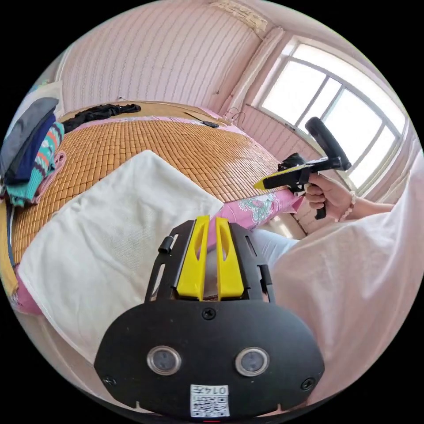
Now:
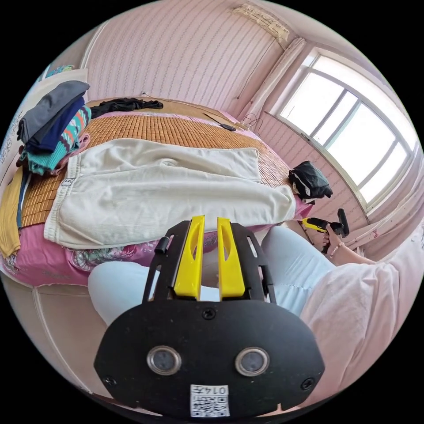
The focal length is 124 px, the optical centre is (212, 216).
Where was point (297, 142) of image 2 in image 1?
[282, 133]
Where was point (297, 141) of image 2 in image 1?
[282, 132]
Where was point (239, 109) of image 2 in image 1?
[220, 104]
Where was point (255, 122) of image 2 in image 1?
[237, 115]
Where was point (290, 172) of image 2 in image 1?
[279, 165]
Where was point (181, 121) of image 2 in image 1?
[161, 123]
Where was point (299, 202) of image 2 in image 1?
[291, 196]
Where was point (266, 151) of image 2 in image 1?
[252, 145]
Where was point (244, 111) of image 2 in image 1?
[225, 106]
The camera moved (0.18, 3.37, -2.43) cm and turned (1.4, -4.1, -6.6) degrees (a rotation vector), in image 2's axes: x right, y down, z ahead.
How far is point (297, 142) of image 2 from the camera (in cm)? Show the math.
Same point in image 1: (282, 133)
Lens distortion: too large to triangulate
Estimated depth ≈ 143.5 cm
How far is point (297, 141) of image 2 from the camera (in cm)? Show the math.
Same point in image 1: (282, 132)
Lens distortion: too large to triangulate
Estimated depth ≈ 142.5 cm
